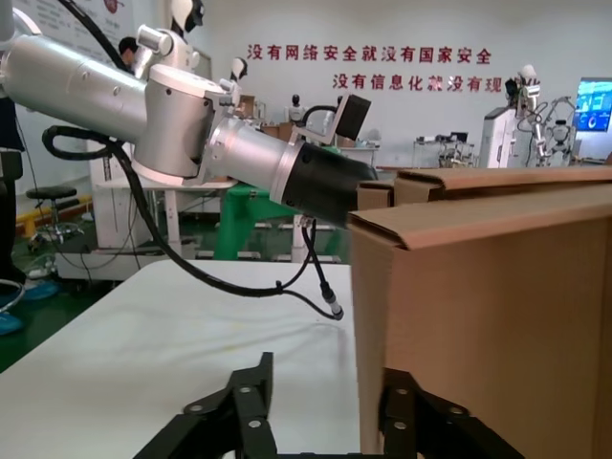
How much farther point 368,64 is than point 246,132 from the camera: 16.5 ft.
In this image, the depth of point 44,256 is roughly 8.4 ft.
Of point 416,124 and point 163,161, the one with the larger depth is point 416,124.
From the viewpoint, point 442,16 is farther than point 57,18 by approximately 6.0 ft.
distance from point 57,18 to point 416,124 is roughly 14.8 ft
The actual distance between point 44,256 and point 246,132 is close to 9.2 ft.
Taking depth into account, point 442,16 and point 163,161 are 19.6 ft apart.
